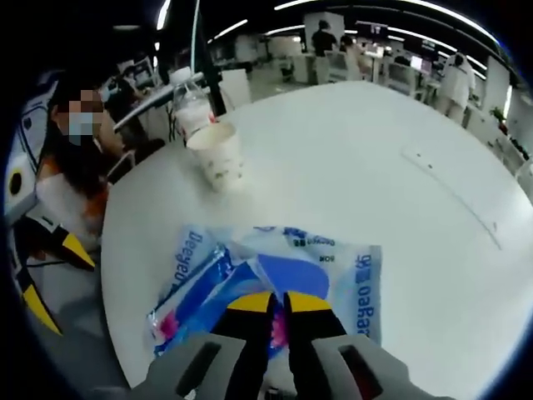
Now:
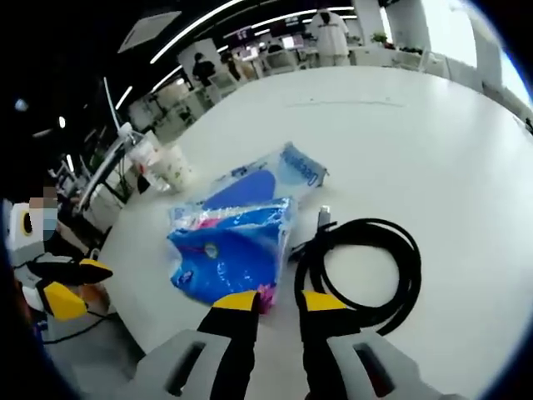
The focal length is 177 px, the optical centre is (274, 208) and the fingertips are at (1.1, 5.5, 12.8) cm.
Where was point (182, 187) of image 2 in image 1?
[221, 190]
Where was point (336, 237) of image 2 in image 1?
out of view
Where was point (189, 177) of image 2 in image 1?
[234, 183]
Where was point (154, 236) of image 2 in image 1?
[164, 231]
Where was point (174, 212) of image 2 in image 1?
[187, 236]
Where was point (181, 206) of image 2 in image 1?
[201, 232]
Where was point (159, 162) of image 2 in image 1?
[199, 152]
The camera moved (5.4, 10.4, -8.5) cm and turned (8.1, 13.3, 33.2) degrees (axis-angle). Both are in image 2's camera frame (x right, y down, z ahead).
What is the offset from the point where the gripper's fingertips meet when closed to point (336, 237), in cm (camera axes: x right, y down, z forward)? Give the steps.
Same point in image 1: out of view, so can't triangulate
Depth by eye ≈ 14.6 cm
Right of the camera ≈ 5.3 cm
Down from the camera ≈ 2.6 cm
Offset = (right, down, depth) − fingertips = (5.3, 2.6, 14.6) − (1.1, 5.5, 12.8) = (4.2, -2.9, 1.8) cm
Between the fingers? no
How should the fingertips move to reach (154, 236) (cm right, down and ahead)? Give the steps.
Same point in image 1: (164, 231)
Lens distortion: too large to triangulate
Depth by eye ≈ 25.2 cm
Right of the camera ≈ -20.8 cm
Down from the camera ≈ 4.9 cm
Offset = (right, down, depth) − fingertips = (-20.8, 4.9, 25.2) − (1.1, 5.5, 12.8) = (-21.9, -0.6, 12.4) cm
Between the fingers? no
